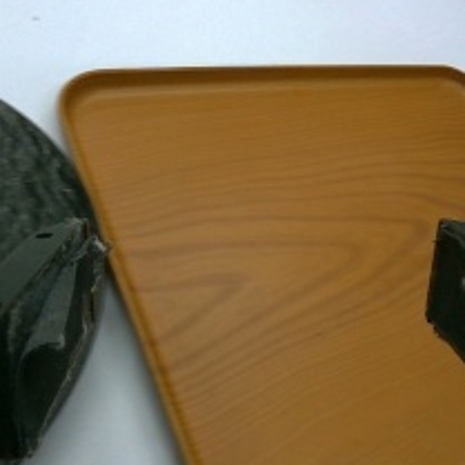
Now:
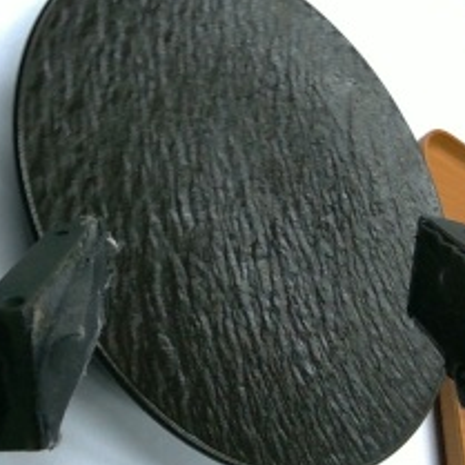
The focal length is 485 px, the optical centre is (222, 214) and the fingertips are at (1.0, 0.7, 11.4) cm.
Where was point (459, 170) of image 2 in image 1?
[149, 94]
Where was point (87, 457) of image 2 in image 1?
out of view
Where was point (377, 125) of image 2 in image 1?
out of view
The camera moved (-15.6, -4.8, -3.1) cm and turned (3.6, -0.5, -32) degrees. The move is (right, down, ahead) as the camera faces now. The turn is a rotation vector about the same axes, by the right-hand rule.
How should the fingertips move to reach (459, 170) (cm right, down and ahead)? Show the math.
Match in image 1: (149, 94)
Lens distortion: small
With the camera's turn undone = (149, 94) rotated by (-3.6, 0.5, 32) degrees = (219, 106)
Disparity in x = 219 - 459 = -240 px
Pixels from centre = 219 - 222 = -3 px
Depth = (focal length * move right - pixels from centre * move ahead) / disparity = (485 * (-15.6) - (-3) * (-3.1)) / (-240) = (-7566 - 9.3) / (-240) = -7575.3 / (-240) = 31.6 cm
Right of the camera = (x - centre x) * depth / focal length = (459 - 222) * 31.6 / 485 = 15.4 cm
Down from the camera = (y - centre y) * depth / focal length = (170 - 214) * 31.6 / 485 = -2.9 cm
Offset = (right, down, depth) - fingertips = (15.4, -2.9, 31.6) - (1.0, 0.7, 11.4) = (14.4, -3.6, 20.2) cm
Would closing now pinch that exact spot? no
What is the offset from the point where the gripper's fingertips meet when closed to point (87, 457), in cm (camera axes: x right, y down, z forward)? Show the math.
Match in image 1: out of view, so can't triangulate
Depth: about 12.6 cm
Right of the camera = (x - centre x) * depth / focal length = (87 - 222) * 12.6 / 485 = -3.5 cm
Down from the camera = (y - centre y) * depth / focal length = (457 - 214) * 12.6 / 485 = 6.3 cm
Offset = (right, down, depth) - fingertips = (-3.5, 6.3, 12.6) - (1.0, 0.7, 11.4) = (-4.5, 5.6, 1.2) cm
Would closing now pinch that exact spot? no
